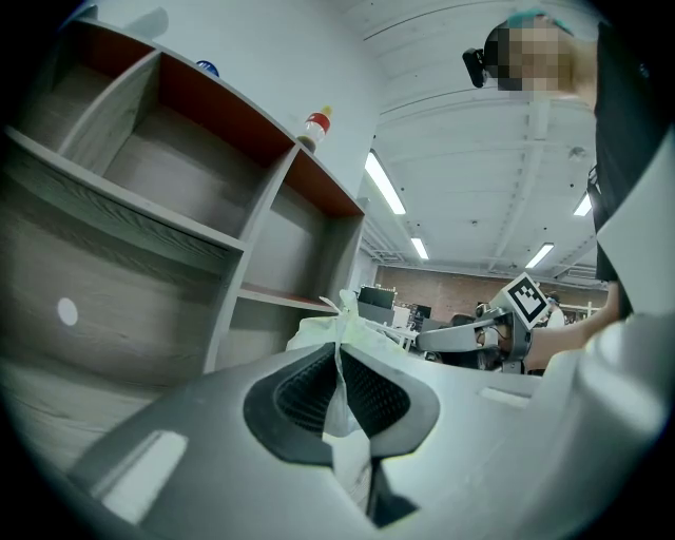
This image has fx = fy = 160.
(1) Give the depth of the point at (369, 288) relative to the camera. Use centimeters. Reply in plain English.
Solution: Along the camera's viewing axis, the point at (369, 288) is 263.0 centimeters out.
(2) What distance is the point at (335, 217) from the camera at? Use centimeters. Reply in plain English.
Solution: The distance between the lens and the point at (335, 217) is 49.2 centimeters.
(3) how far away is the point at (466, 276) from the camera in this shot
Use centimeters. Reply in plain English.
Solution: The estimated depth of the point at (466, 276) from the camera is 398.0 centimeters.
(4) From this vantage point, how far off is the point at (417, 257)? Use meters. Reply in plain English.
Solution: The distance from the camera to the point at (417, 257) is 4.608 meters.
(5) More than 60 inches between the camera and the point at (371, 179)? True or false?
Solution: true
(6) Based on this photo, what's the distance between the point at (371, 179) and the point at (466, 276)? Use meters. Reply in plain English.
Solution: The point at (466, 276) lies at a distance from the point at (371, 179) of about 4.049 meters.
